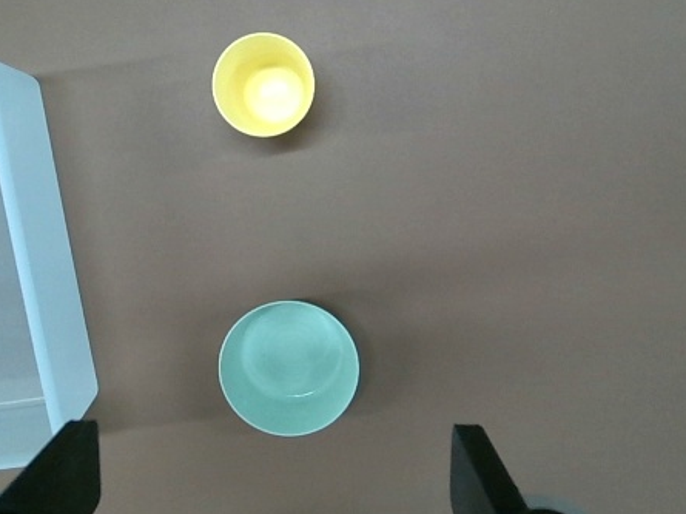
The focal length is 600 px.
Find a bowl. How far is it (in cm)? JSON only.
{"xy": [289, 368], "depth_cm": 55.3}
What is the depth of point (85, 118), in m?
0.530
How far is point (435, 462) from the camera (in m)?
0.558
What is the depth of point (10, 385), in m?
0.559
